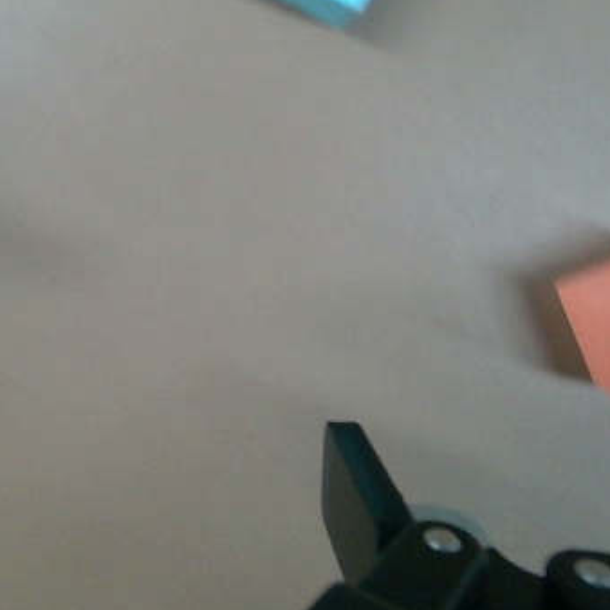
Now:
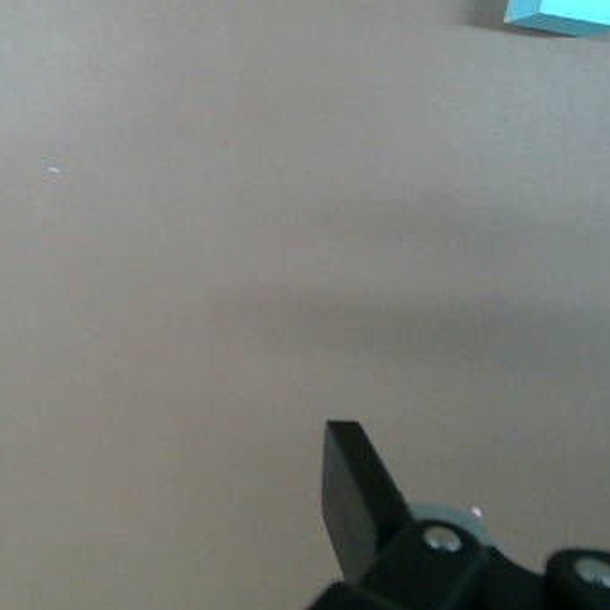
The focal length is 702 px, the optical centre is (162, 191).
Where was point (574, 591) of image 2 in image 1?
on the gripper
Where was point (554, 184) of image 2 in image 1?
[252, 217]
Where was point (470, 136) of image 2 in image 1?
[157, 118]
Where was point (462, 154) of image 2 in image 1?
[142, 140]
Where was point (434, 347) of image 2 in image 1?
[40, 388]
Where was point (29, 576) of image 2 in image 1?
out of view
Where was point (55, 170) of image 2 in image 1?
out of view
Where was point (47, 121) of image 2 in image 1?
out of view
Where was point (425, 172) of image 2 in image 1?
[86, 149]
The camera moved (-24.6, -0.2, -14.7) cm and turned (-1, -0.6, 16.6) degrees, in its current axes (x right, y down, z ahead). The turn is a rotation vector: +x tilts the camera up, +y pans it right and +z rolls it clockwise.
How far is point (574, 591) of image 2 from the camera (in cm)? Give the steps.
Match in image 1: it moves with the camera, so can't triangulate
Estimated depth ≈ 9.2 cm
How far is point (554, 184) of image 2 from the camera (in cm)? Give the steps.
Match in image 1: (252, 217)
Lens distortion: small
Corrected for the turn = (252, 217) rotated by (1, 0.6, -16.6) degrees = (261, 177)
Disparity in x = 261 − 554 = -293 px
Pixels from centre = 261 − 162 = 99 px
Depth = (focal length × move right − pixels from centre × move ahead) / disparity = (702 × (-24.6) − 99 × (-14.7)) / (-293) = (-17269.2 − (-1455.3)) / (-293) = -15813.9 / (-293) = 54.0 cm
